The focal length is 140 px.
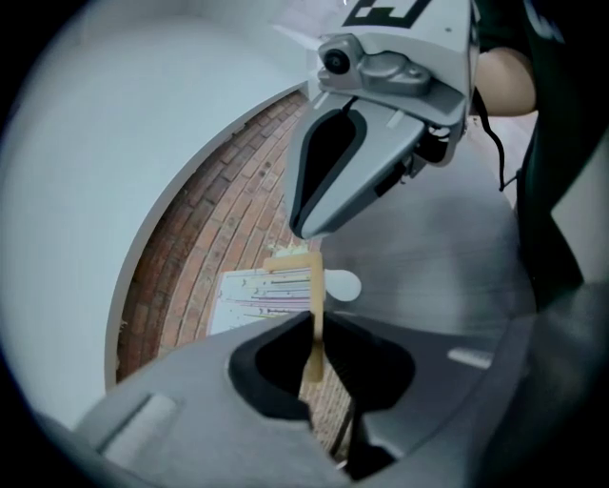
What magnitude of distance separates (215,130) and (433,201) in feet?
2.684

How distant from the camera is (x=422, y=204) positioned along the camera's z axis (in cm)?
43.0

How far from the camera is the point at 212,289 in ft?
1.424

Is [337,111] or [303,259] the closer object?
[337,111]

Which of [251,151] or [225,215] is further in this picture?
[251,151]

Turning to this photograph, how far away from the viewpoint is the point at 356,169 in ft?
0.226

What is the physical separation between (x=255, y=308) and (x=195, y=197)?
53.1 centimetres

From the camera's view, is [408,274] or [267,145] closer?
[408,274]

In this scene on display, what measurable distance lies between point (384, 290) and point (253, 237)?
20.56 inches

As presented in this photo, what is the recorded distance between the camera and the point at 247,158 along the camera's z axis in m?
0.600

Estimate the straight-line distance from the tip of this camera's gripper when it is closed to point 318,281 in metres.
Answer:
0.022

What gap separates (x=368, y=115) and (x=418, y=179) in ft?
1.969

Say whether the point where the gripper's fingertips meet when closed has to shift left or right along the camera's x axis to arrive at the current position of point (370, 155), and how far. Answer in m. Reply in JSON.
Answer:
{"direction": "right", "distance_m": 0.022}

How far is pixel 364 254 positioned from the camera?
0.539 metres

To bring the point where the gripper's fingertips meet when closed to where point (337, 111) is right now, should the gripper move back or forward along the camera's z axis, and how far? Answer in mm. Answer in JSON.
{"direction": "back", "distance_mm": 32}

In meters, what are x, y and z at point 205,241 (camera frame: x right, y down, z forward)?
(-0.375, 0.003, 0.446)

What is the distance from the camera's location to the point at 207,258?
0.443m

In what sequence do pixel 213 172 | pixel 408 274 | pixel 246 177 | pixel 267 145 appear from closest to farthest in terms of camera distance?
pixel 408 274 < pixel 213 172 < pixel 246 177 < pixel 267 145

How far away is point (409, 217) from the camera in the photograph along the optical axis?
452 millimetres

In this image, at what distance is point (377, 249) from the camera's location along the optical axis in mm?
506

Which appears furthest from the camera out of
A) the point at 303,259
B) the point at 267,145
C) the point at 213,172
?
the point at 267,145

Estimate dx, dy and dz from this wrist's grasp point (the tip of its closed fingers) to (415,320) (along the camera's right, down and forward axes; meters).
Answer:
(0.273, 0.161, 0.195)

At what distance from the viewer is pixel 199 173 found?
45.6 centimetres

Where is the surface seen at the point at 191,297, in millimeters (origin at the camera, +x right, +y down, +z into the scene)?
(-397, 192, 384)

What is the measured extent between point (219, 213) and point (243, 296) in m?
0.471

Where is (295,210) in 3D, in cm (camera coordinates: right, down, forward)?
(-1.0, -2.1, 9.9)

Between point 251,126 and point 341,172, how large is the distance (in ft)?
2.884
